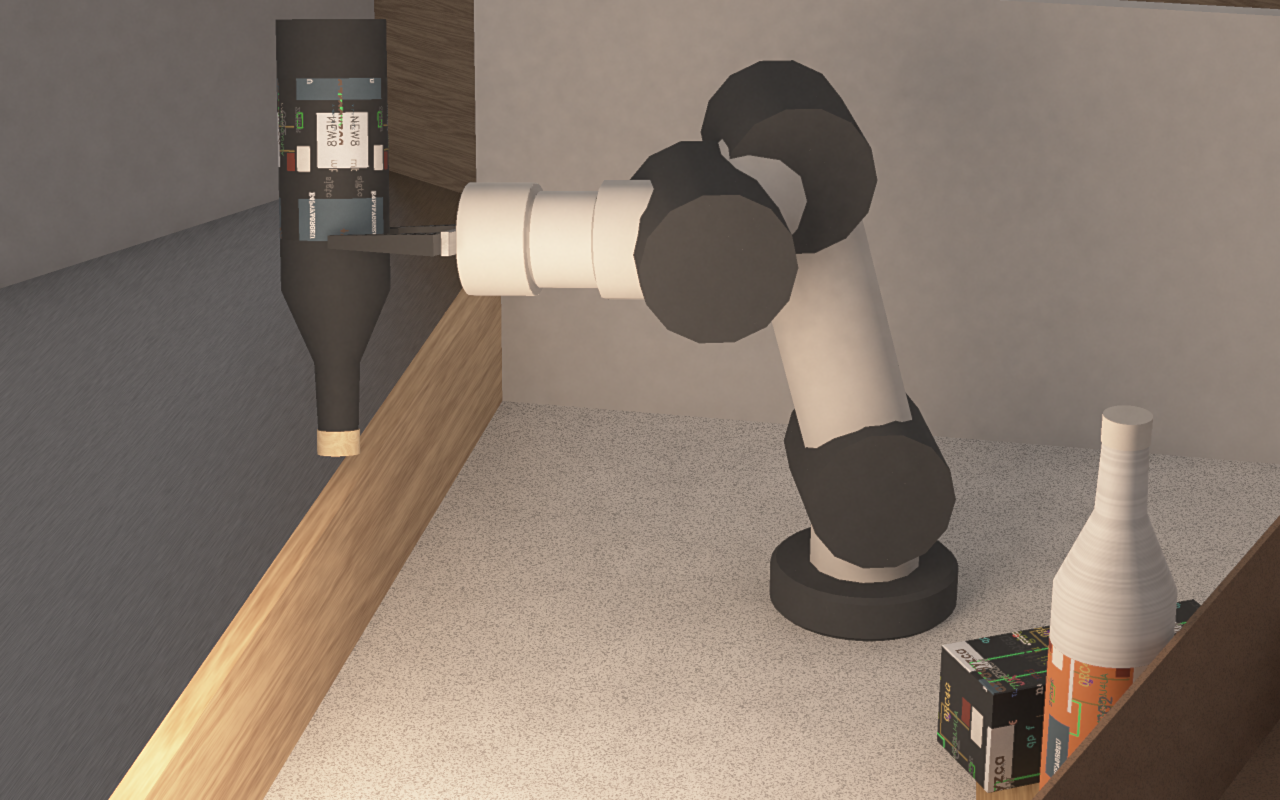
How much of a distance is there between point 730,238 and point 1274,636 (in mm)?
453

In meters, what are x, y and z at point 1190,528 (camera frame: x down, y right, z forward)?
(0.101, 0.431, 2.403)

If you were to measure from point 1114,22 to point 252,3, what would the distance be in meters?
3.483

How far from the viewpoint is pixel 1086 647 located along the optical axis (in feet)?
6.121

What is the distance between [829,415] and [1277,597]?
1.125 ft

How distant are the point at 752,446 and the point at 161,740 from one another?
0.822 metres

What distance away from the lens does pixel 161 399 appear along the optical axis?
4957 mm

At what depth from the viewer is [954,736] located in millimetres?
2056

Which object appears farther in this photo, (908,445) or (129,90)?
(129,90)

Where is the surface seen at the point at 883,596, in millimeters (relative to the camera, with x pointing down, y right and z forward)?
(142, 176, 2211)

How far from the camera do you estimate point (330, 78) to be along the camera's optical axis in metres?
2.077

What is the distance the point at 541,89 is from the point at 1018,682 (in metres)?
0.748

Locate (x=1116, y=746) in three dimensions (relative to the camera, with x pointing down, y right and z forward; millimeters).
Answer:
(202, 277, 1786)

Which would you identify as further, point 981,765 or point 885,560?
point 885,560

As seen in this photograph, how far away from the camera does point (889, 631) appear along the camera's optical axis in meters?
2.217

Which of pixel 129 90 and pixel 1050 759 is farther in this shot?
pixel 129 90

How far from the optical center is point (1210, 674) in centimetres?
193.4

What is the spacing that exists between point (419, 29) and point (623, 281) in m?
3.868

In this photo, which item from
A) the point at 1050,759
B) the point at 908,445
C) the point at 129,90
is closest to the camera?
the point at 1050,759

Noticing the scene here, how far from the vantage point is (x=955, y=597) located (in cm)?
226.0

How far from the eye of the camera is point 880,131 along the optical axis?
97.39 inches

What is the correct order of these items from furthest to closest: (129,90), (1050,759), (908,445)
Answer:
(129,90), (908,445), (1050,759)

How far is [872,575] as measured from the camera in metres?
2.230
